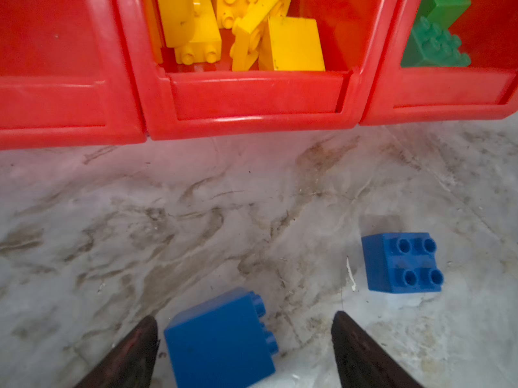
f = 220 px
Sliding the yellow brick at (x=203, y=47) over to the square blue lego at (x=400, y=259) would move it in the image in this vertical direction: down.
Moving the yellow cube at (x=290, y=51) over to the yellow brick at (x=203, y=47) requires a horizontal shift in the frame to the left.
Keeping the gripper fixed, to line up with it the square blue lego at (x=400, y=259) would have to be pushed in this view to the left.
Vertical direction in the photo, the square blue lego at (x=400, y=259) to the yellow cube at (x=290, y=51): up.
